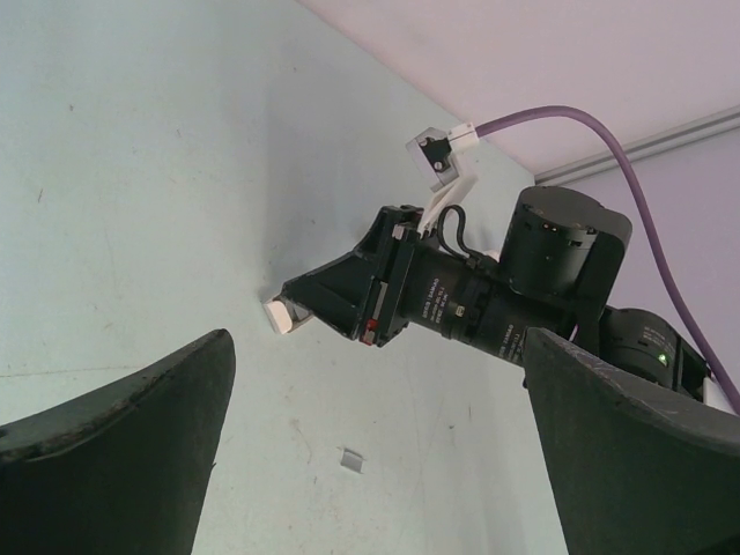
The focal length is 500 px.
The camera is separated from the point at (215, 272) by thirty-nine centimetres.
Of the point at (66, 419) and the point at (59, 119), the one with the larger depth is the point at (59, 119).
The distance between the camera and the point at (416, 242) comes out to thirty-three centimetres.
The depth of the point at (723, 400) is thirty centimetres.
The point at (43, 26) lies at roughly thirty-three centimetres from the camera.
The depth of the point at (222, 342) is fourteen centimetres.
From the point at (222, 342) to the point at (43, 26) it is thirty-two centimetres.
